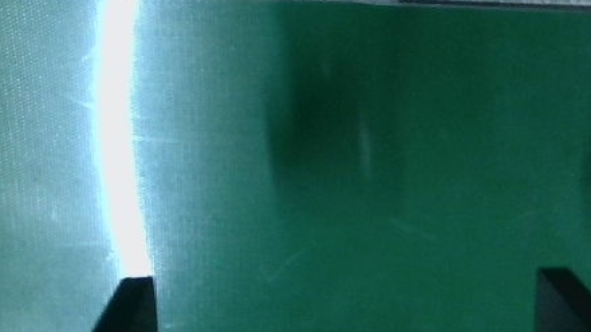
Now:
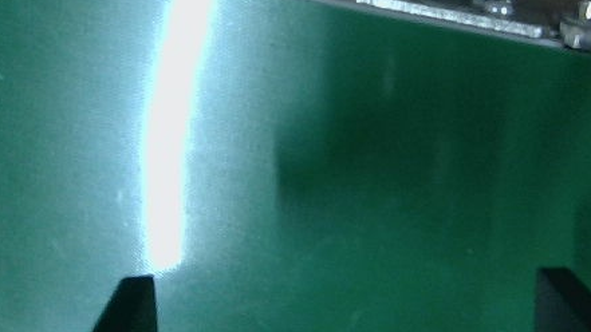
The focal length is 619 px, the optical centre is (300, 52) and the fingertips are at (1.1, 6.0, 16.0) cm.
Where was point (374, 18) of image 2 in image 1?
[232, 1]
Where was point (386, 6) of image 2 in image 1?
out of view
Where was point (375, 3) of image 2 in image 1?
out of view
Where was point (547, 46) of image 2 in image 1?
[383, 1]
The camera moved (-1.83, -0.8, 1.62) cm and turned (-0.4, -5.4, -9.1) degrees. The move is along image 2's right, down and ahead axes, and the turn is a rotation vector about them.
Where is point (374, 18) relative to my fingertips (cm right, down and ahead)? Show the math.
Match in image 1: (232, 1)
Lens distortion: small
With the camera's turn undone = (232, 1) rotated by (0.4, 5.4, 9.1) degrees = (300, -9)
Disparity in x = 300 − 374 = -74 px
Pixels from centre = 300 − 300 = 0 px
Depth = (focal length × move right − pixels from centre × move ahead) / disparity = (619 × (-1.83) − 0 × 1.62) / (-74) = (-1132.77 − 0) / (-74) = -1132.77 / (-74) = 15.3 cm
Right of the camera = (x − centre x) × depth / focal length = (374 − 300) × 15.3 / 619 = 1.8 cm
Down from the camera = (y − centre y) × depth / focal length = (18 − 52) × 15.3 / 619 = -0.8 cm
Offset = (right, down, depth) − fingertips = (1.8, -0.8, 15.3) − (1.1, 6.0, 16.0) = (0.7, -6.8, -0.7) cm
Between the fingers? no
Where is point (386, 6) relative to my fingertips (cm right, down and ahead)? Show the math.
Match in image 1: out of view, so can't triangulate
Estimated depth ≈ 15.5 cm
Right of the camera = (x − centre x) × depth / focal length = (386 − 300) × 15.5 / 619 = 2.2 cm
Down from the camera = (y − centre y) × depth / focal length = (6 − 52) × 15.5 / 619 = -1.2 cm
Offset = (right, down, depth) − fingertips = (2.2, -1.2, 15.5) − (1.1, 6.0, 16.0) = (1.1, -7.2, -0.5) cm
Between the fingers? no
